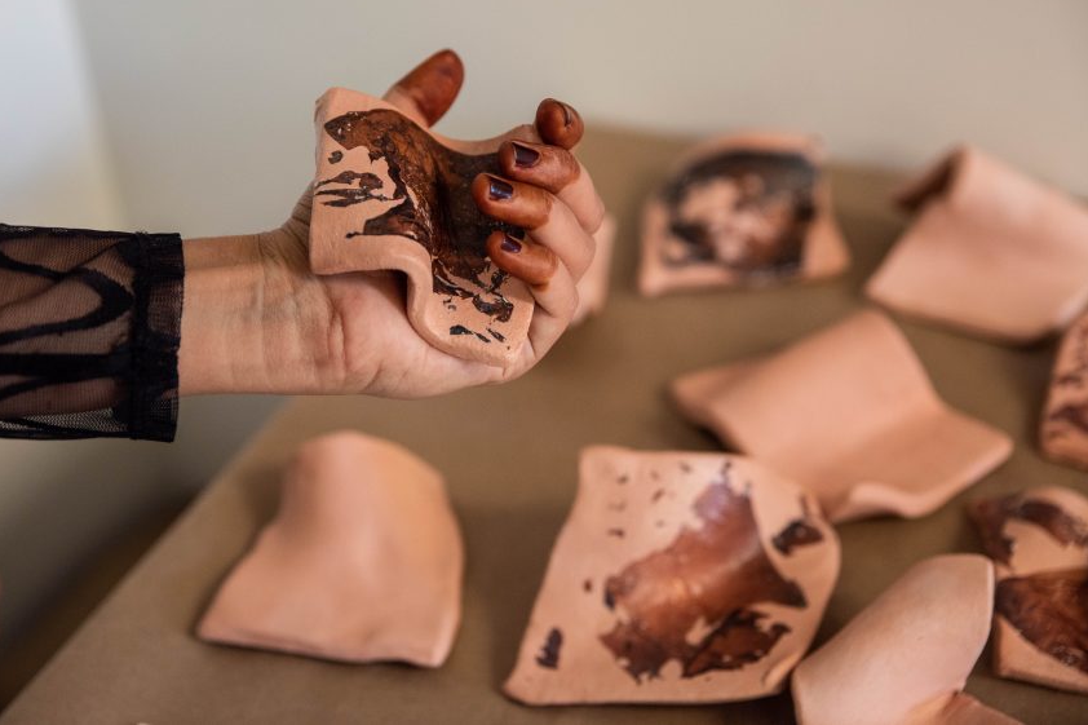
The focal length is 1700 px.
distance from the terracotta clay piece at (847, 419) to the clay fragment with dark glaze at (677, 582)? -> I get 0.107 meters.
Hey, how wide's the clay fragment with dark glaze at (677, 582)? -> Just about 0.085 meters.
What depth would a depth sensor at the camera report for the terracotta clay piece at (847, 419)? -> Close to 0.593 meters.
